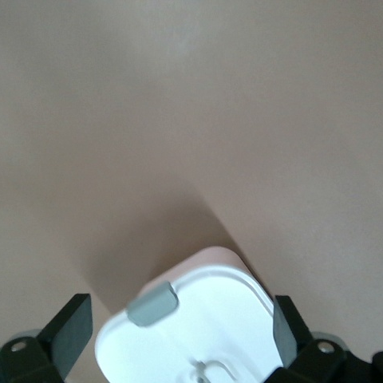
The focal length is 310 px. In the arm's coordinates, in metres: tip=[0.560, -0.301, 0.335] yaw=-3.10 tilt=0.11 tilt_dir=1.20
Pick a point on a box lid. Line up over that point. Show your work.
Box lid: pixel (207, 320)
Spot straight below the gripper: (204, 194)
Offset right in the image ≈ 0.007 m
Offset up in the image ≈ -0.126 m
Image right, in the arm's axes = (cos(yaw), sin(yaw)) = (cos(-3.10), sin(-3.10)) = (-0.999, -0.042)
Image up, in the arm's axes = (-sin(yaw), cos(yaw)) = (0.042, -0.999)
Move = offset right × image right + offset up × image up = 0.007 × (-0.999, -0.042) + (-0.126) × (0.042, -0.999) = (-0.012, 0.126) m
Target = tip + move = (0.560, -0.301) + (-0.012, 0.126) = (0.548, -0.175) m
Length of the move = √((-0.012)² + 0.126²) = 0.127 m
Lined up before moving (within 0.02 m)? 0.127 ≥ 0.02, so no
